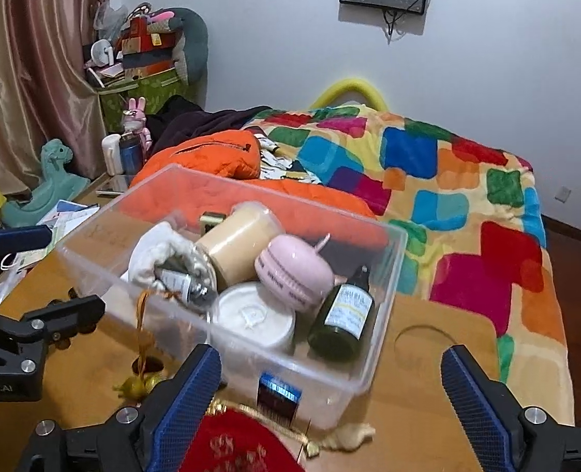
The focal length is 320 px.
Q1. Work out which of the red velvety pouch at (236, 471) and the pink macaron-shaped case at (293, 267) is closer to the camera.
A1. the red velvety pouch

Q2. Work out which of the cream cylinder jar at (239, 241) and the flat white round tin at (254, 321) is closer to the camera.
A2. the flat white round tin

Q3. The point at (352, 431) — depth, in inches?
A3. 7.0 inches

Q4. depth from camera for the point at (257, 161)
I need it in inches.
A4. 20.0 inches

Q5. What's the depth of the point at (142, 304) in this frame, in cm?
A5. 17.6 centimeters

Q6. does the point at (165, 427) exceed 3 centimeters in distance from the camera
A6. yes

